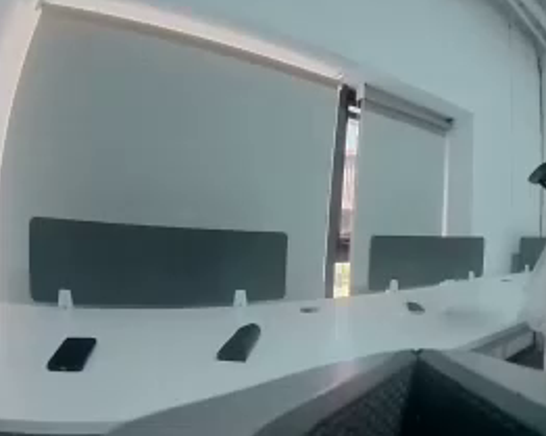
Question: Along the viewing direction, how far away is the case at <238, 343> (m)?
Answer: 0.8

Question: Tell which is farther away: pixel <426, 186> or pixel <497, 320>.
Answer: pixel <426, 186>

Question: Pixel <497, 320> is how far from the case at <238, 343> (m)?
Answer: 0.8

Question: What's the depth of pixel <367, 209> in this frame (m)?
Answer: 1.7

